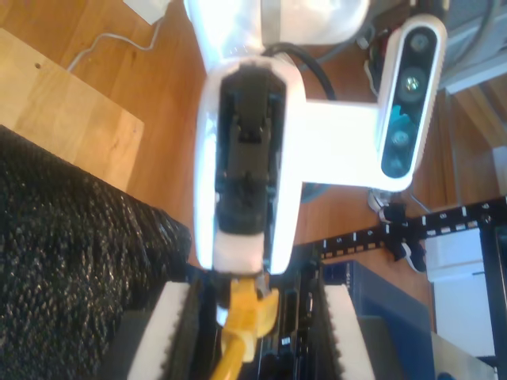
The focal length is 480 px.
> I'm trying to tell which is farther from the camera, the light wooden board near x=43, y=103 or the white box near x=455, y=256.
the white box
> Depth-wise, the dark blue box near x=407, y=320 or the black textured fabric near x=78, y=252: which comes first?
the black textured fabric
